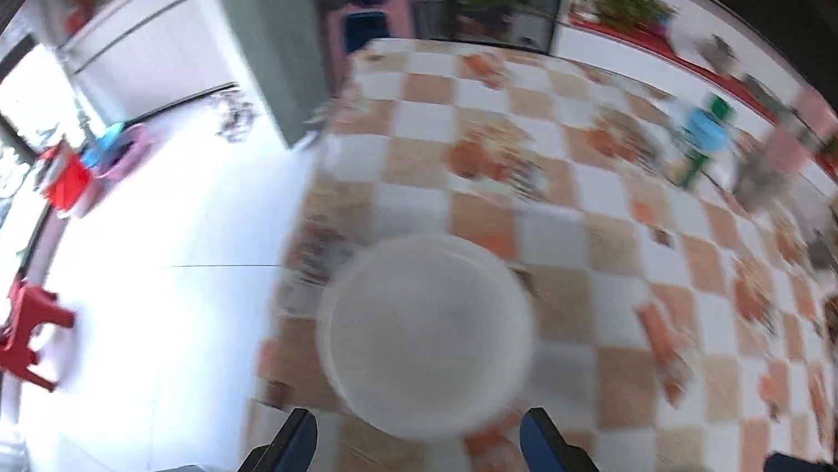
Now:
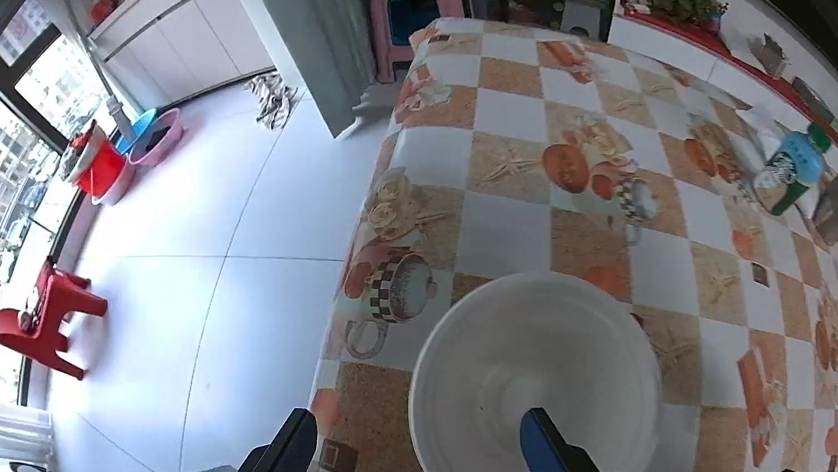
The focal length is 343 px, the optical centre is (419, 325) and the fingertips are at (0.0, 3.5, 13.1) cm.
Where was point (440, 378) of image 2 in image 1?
[348, 318]
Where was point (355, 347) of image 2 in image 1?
[289, 306]
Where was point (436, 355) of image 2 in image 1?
[343, 300]
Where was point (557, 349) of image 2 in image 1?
[446, 296]
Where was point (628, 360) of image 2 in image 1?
[502, 301]
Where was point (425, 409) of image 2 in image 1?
[340, 346]
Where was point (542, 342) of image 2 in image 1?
[429, 288]
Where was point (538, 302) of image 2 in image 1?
[425, 257]
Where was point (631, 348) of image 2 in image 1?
[505, 291]
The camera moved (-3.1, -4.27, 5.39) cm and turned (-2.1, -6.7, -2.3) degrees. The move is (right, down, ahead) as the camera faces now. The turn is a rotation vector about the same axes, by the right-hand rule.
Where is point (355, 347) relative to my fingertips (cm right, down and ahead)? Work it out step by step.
Same point in image 1: (289, 306)
Lens distortion: small
With the camera's turn undone = (289, 306) rotated by (2.1, 6.7, 2.3) degrees = (334, 290)
Disparity in y = 290 − 347 = -57 px
Pixels from centre = 290 − 325 = -35 px
Depth = (focal length × move down − pixels from centre × move ahead) ÷ disparity = (343 × (-4.27) − (-35) × 5.39) ÷ (-57) = (-1464.61 − (-188.65)) ÷ (-57) = -1275.96 ÷ (-57) = 22.4 cm
Right of the camera = (x − centre x) × depth ÷ focal length = (355 − 419) × 22.4 ÷ 343 = -4.2 cm
Down from the camera = (y − centre y) × depth ÷ focal length = (347 − 325) × 22.4 ÷ 343 = 1.4 cm
From the fingertips = (right, down, depth) − fingertips = (-4.2, 1.4, 22.4) − (0.0, 3.5, 13.1) = (-4.2, -2.1, 9.3) cm
Between the fingers? no
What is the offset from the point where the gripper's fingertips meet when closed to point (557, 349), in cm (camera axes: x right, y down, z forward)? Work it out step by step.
Same point in image 1: (446, 296)
Lens distortion: too large to triangulate
Depth ≈ 18.9 cm
Right of the camera ≈ 8.1 cm
Down from the camera ≈ 1.4 cm
From the fingertips = (right, down, depth) − fingertips = (8.1, 1.4, 18.9) − (0.0, 3.5, 13.1) = (8.1, -2.1, 5.8) cm
Between the fingers? no
